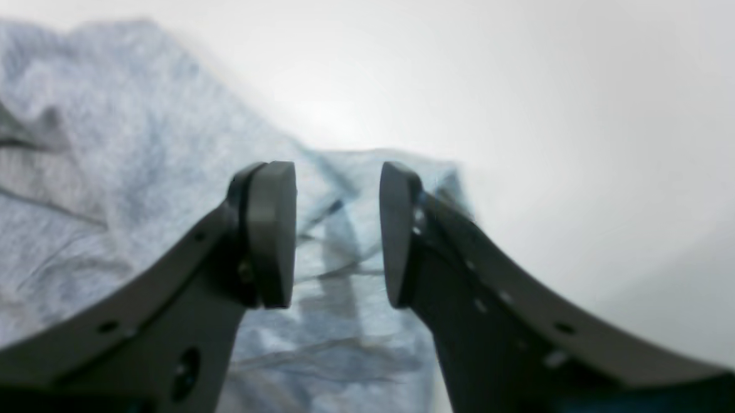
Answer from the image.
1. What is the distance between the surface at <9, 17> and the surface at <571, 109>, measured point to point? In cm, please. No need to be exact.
35
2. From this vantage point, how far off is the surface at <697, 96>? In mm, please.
286
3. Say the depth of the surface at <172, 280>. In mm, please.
65
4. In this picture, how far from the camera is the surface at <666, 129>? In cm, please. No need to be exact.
28
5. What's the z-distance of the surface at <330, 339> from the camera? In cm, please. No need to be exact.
20
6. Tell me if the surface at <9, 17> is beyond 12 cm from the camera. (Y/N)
Y
